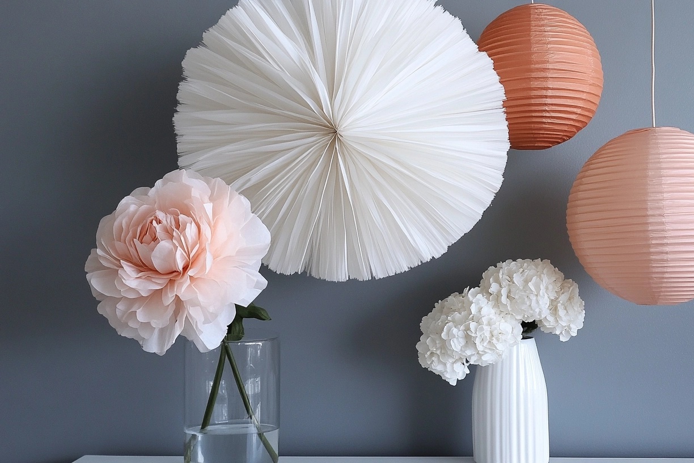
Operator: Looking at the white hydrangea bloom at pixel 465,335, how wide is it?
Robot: 145 mm.
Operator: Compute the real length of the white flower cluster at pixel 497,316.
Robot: 248 mm.
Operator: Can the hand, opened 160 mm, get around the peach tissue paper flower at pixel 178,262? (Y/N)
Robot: N.
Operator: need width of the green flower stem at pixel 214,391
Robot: 11 mm.
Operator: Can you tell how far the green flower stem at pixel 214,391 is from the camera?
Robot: 1037 mm.
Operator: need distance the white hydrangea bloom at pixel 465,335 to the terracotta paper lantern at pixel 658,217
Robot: 310 mm.
